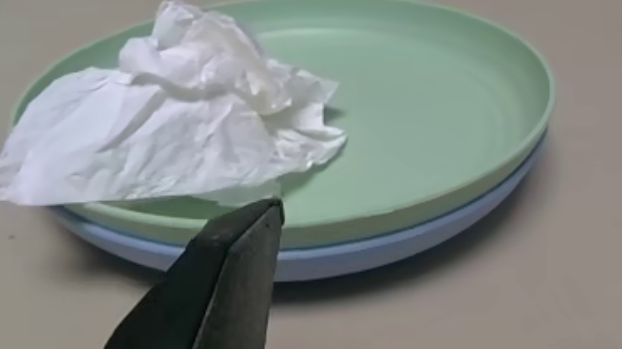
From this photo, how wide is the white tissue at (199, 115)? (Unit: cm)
9.6 centimetres, roughly.
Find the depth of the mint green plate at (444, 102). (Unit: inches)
Approximately 10.3 inches.
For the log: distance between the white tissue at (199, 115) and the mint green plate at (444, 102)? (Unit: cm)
Best guess: 10.1 centimetres.
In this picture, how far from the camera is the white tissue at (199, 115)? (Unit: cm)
19.2 centimetres or so.
